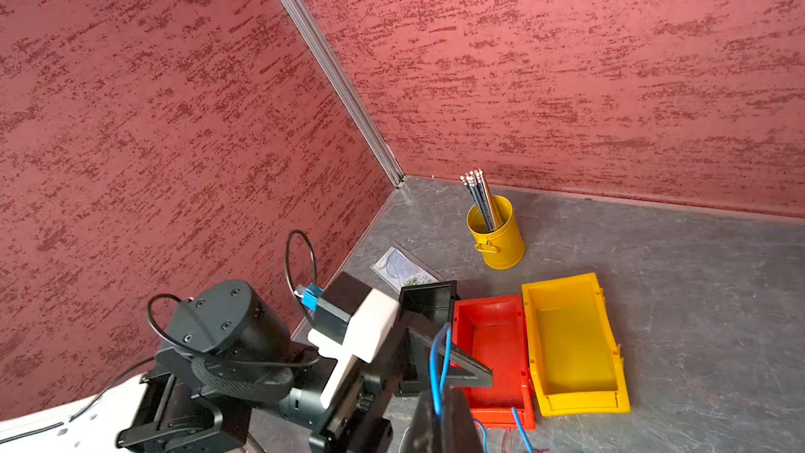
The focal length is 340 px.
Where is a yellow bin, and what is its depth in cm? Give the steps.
Pixel: (499, 244)
Endpoints: (475, 241), (517, 226)
Size in the image = sqrt((517 - 475)**2 + (241 - 226)**2) = 45 px
Physical size ~ 8.6 cm
Distance from the camera = focal length * physical size / size in the image = 340 * 8.6 / 45 = 65.0 cm
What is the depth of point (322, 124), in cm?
88.7
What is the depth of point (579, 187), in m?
0.77
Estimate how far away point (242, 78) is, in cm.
72.0
